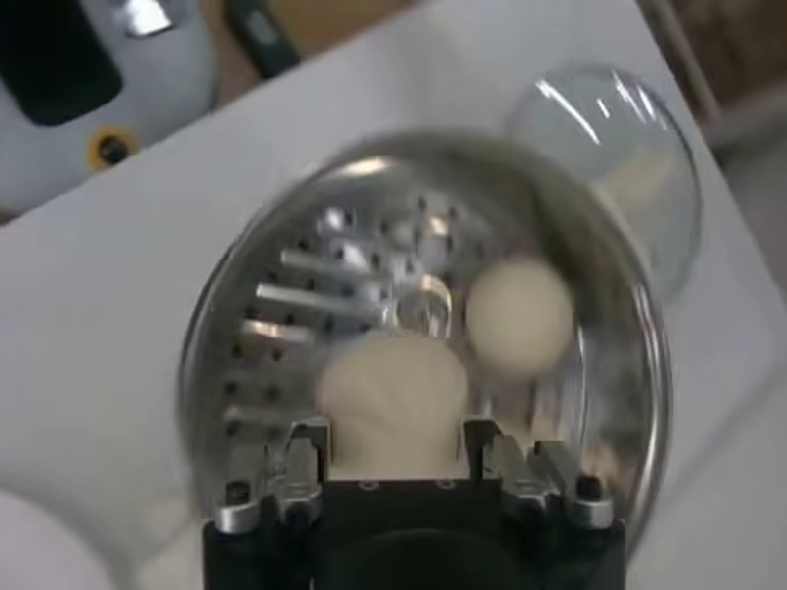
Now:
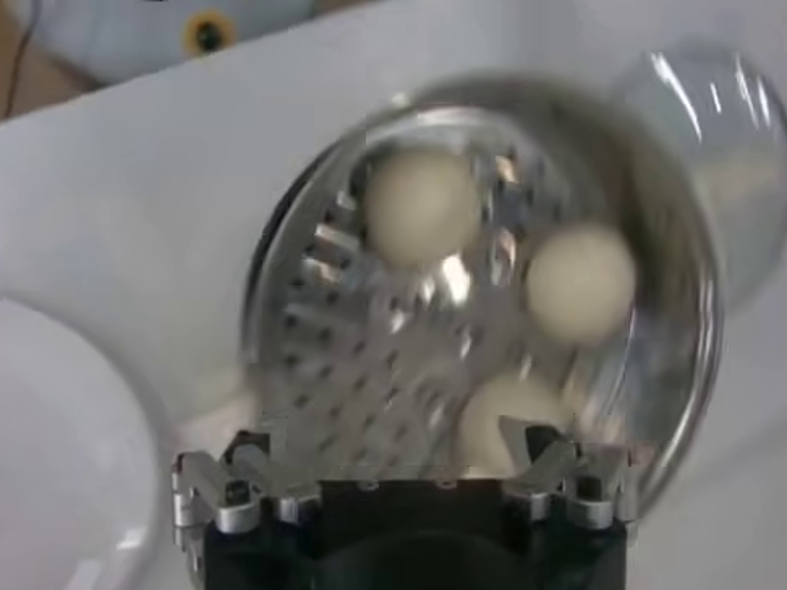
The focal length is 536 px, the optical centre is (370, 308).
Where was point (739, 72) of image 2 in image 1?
[618, 84]
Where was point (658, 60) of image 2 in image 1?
[541, 84]
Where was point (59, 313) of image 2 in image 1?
out of view
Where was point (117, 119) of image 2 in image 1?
[17, 255]
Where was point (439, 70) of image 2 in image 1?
[337, 139]
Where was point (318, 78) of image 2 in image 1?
[219, 171]
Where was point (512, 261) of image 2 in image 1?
[449, 310]
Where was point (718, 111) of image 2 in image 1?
[606, 116]
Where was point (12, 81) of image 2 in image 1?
out of view
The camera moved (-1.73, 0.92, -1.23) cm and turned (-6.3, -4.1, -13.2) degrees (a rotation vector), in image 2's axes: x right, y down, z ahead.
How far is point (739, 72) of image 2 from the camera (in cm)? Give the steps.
Same point in image 1: (618, 84)
Lens distortion: small
With the camera's turn undone = (618, 84) rotated by (6.3, 4.1, 13.2) degrees = (737, 75)
Disparity in y = 75 − 72 = 3 px, too small to triangulate
Depth by eye ≈ 57.4 cm
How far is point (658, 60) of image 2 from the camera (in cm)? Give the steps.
Same point in image 1: (541, 84)
Lens distortion: small
With the camera's turn undone = (541, 84) rotated by (6.3, 4.1, 13.2) degrees = (652, 58)
Disparity in x = 652 − 658 = -6 px, too small to triangulate
Depth by eye ≈ 54.8 cm
